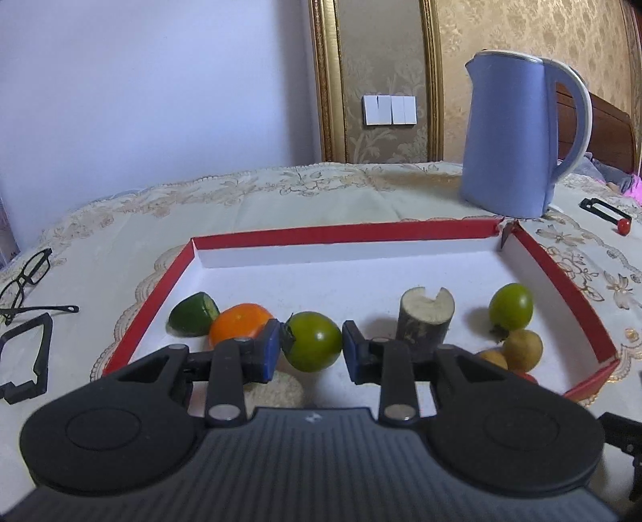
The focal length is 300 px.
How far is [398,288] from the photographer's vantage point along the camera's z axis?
236mm

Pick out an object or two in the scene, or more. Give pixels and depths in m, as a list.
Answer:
- red tray (344, 234): 0.268 m
- green tomato (314, 341): 0.139 m

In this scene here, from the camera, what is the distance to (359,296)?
232mm

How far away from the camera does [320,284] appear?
0.25 meters

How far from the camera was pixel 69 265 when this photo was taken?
32.2cm

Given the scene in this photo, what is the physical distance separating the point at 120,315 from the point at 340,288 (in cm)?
20.2

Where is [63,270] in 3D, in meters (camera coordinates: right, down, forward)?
(-0.352, 0.023, 0.312)

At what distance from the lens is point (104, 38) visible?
55.9 cm

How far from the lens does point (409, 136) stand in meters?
0.85

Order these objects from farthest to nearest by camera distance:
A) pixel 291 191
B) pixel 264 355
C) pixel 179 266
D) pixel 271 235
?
pixel 291 191 > pixel 271 235 > pixel 179 266 > pixel 264 355

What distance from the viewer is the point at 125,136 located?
2.395ft

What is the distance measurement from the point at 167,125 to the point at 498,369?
0.94 m

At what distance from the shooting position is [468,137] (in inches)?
14.84

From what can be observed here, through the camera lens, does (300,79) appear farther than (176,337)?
Yes

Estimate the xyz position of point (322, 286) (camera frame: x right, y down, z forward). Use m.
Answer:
(0.008, 0.027, 0.246)

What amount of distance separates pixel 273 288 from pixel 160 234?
8.90 inches

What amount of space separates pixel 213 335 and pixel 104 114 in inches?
35.74

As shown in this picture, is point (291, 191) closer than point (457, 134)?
Yes
